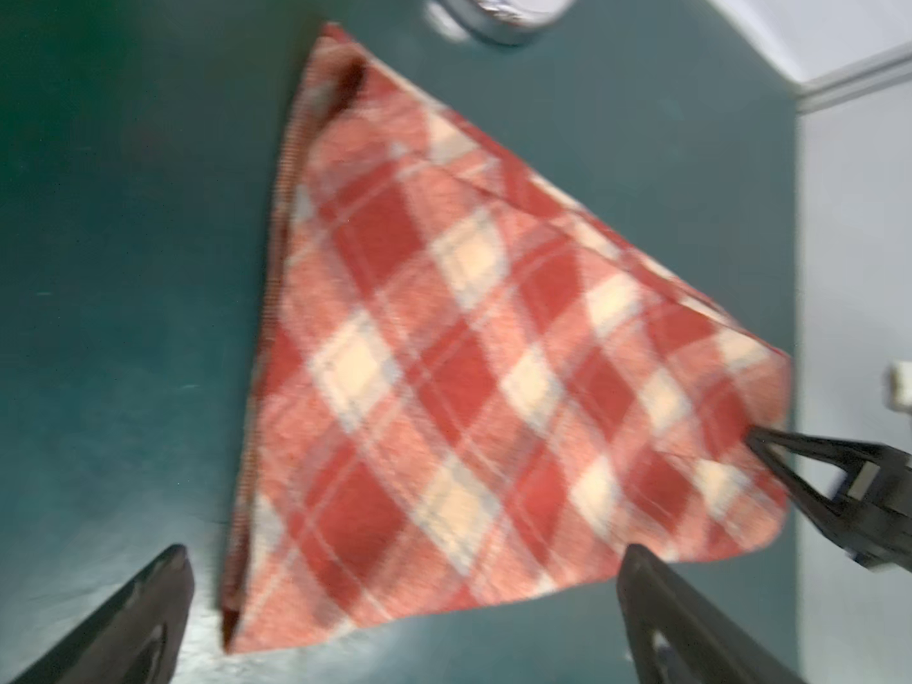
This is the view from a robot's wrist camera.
Query: Is the plaid skirt at [459, 358] left or right of the gripper, and by how much?
A) 1.2 in to the right B) 1.2 in to the left
Result: A
Query: How far is it, along the gripper's heading, from the fingertips to the plaid skirt at [459, 358]?
A) 5.9 in B) 1.5 in C) 2.9 in
Result: A
